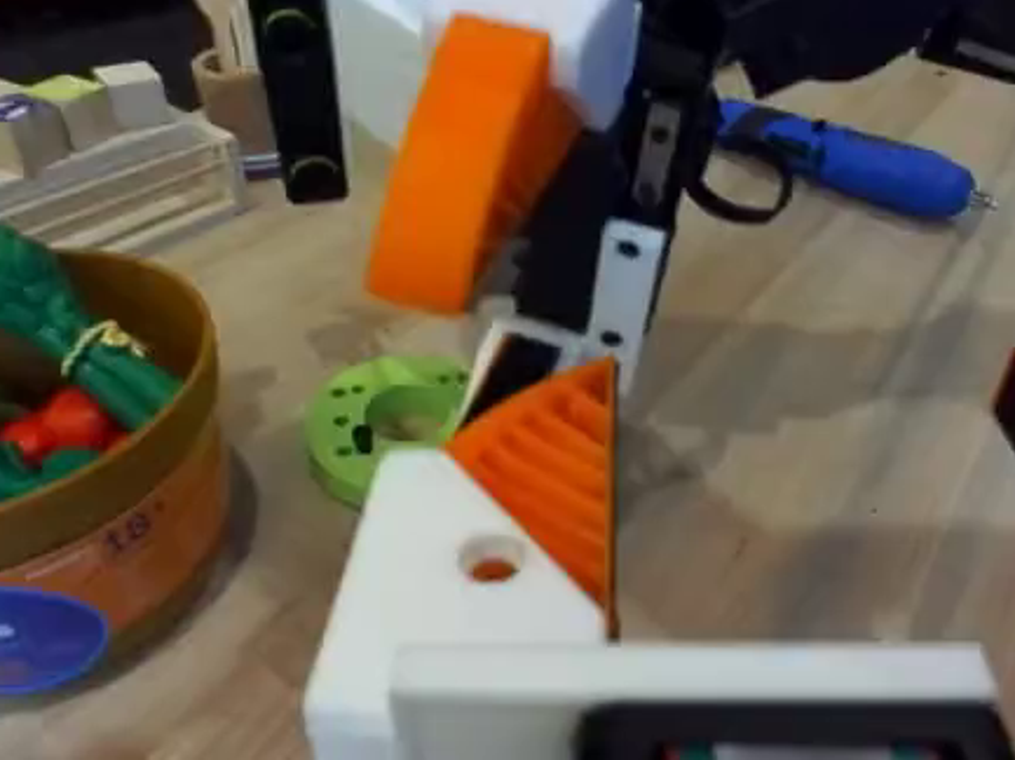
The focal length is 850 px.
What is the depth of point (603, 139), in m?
0.23
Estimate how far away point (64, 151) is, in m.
0.47
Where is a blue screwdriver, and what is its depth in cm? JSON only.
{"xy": [894, 174], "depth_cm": 59.9}
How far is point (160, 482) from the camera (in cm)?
26.5
